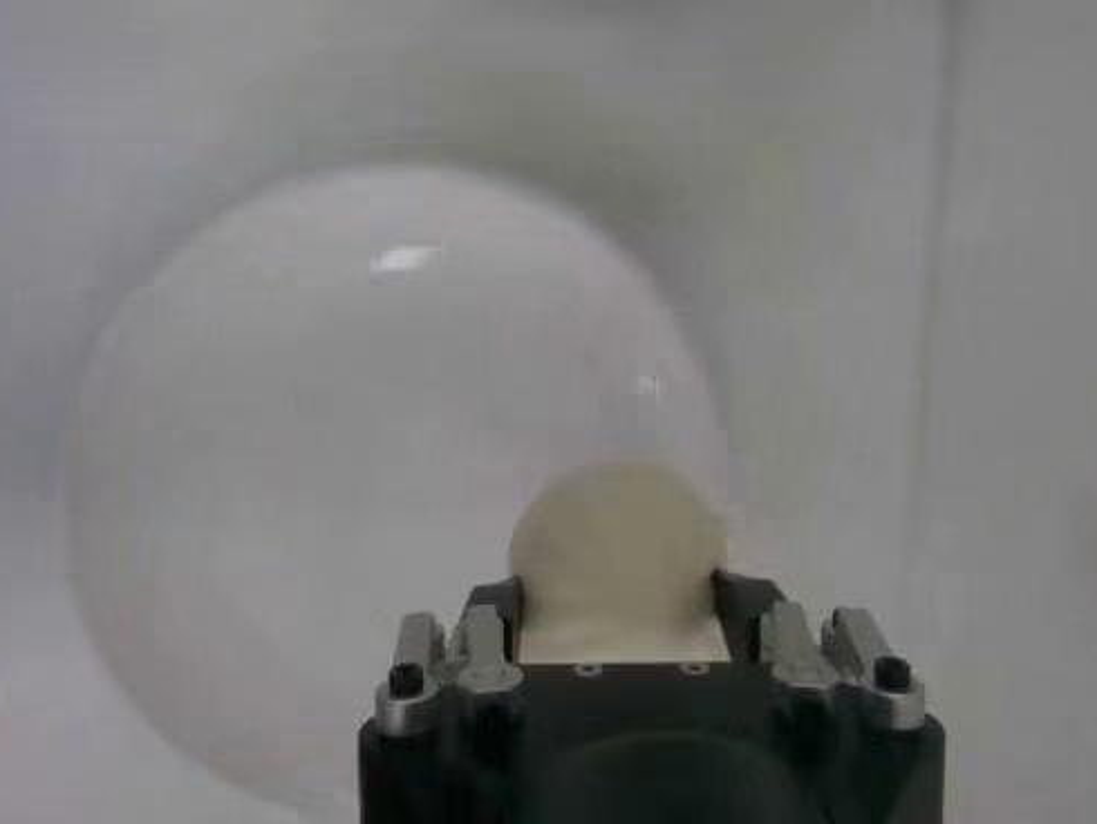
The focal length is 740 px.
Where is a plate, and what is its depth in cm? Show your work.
Pixel: (319, 473)
Edge pixels: (105, 660), (615, 247)
Apparent size = √((615 − 105)² + (660 − 247)²) = 656 px
Physical size ≈ 30.2 cm
Depth = focal length × physical size / apparent size = 740 × 30.2 / 656 = 34.1 cm
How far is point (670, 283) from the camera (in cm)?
42.5
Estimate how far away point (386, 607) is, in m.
0.371
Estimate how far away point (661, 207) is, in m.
0.422
